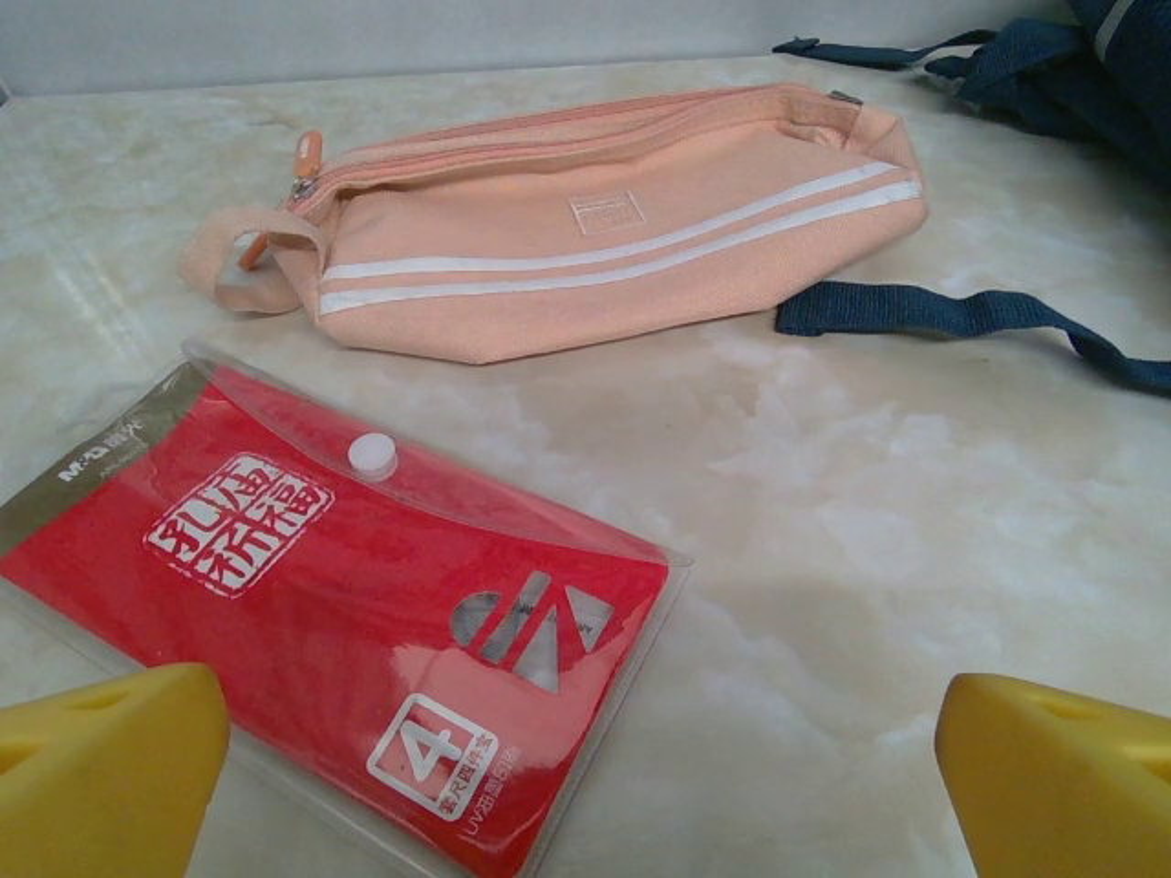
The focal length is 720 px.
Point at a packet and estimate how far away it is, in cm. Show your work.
Pixel: (348, 586)
Opposite edges: (247, 731), (397, 439)
Size in pixels = sqrt((397 - 247)^2 + (731 - 439)^2) = 328 px
True size: about 8.2 cm
Depth = focal length * true size / size in pixels = 720 * 8.2 / 328 = 18.0 cm
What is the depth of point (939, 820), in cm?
13.9
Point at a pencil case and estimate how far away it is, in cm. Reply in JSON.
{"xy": [604, 229], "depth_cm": 24.7}
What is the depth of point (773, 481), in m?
0.19
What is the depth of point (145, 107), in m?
0.36
